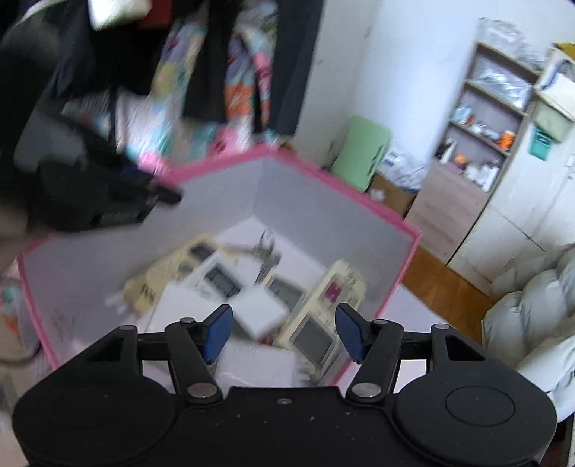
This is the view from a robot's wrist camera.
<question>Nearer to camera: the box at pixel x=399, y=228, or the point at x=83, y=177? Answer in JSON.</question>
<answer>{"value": "point at x=83, y=177"}</answer>
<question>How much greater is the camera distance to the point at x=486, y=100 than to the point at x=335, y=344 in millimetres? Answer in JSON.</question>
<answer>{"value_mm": 1146}</answer>
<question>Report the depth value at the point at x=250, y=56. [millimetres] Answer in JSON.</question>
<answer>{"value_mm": 836}</answer>
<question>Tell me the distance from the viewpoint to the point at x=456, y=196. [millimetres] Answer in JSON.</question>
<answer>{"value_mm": 1580}</answer>
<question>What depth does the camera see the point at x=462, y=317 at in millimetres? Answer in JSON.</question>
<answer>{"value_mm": 1385}</answer>
